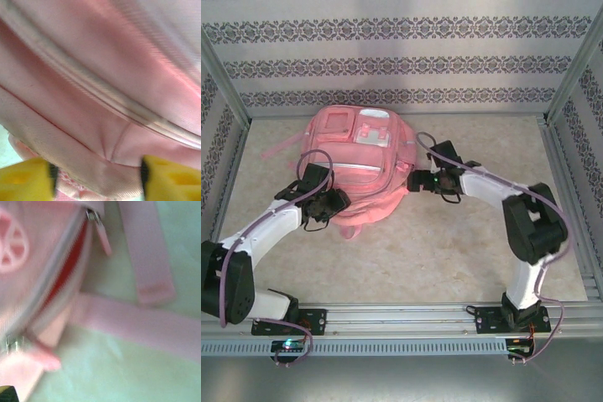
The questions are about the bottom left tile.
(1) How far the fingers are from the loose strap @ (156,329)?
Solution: Around 6 cm.
